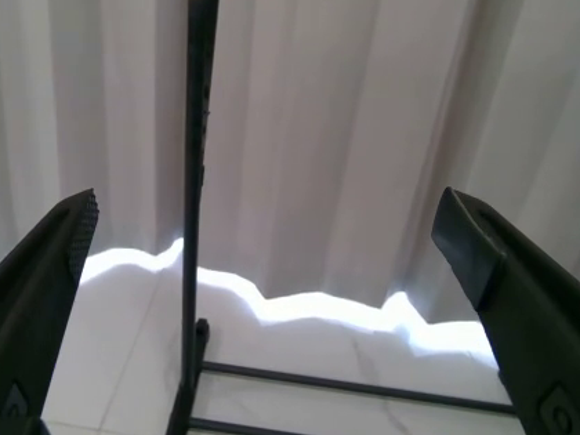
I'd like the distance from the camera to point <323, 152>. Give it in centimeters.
103.4 cm

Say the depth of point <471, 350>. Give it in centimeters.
115.4 cm

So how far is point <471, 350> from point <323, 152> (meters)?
0.605 m

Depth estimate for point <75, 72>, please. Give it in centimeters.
95.3 cm

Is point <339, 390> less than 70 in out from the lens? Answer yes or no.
yes

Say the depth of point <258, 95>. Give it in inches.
38.5 in

